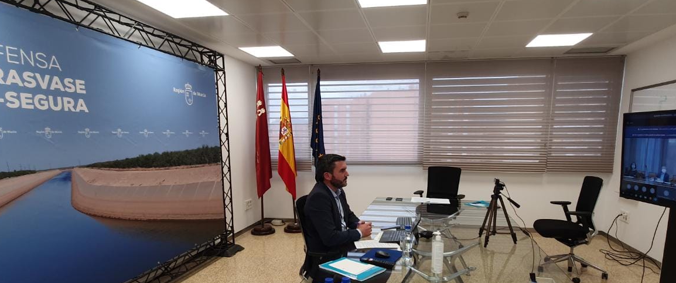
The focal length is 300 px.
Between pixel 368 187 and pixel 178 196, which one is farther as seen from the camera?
pixel 368 187

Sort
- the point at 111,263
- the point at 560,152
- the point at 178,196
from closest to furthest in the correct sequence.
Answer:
1. the point at 111,263
2. the point at 178,196
3. the point at 560,152

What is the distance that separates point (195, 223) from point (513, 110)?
4552 mm

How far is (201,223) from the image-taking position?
3647mm

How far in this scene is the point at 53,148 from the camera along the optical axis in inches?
91.1

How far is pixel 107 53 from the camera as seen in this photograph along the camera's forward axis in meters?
2.75

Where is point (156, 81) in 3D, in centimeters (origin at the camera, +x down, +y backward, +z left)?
(-59, -318, 178)

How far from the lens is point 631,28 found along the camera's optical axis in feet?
9.72

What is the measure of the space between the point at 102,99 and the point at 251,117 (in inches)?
98.3

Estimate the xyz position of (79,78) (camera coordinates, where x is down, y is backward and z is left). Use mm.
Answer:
(-476, -2509, 1966)

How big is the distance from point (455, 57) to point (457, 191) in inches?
75.9

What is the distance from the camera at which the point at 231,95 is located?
15.0 ft

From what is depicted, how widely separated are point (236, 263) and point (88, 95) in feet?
7.33

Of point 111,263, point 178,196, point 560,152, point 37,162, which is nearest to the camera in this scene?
point 37,162

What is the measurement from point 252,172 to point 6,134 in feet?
10.3

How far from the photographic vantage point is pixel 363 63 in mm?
4845

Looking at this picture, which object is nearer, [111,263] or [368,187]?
[111,263]

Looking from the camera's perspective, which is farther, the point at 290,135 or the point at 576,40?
the point at 290,135

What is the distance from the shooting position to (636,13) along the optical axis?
258cm

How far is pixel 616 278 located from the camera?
2882mm

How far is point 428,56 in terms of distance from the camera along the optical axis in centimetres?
435

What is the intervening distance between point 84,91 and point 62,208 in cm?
90

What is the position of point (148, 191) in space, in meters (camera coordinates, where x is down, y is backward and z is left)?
(0.49, -3.08, 1.82)
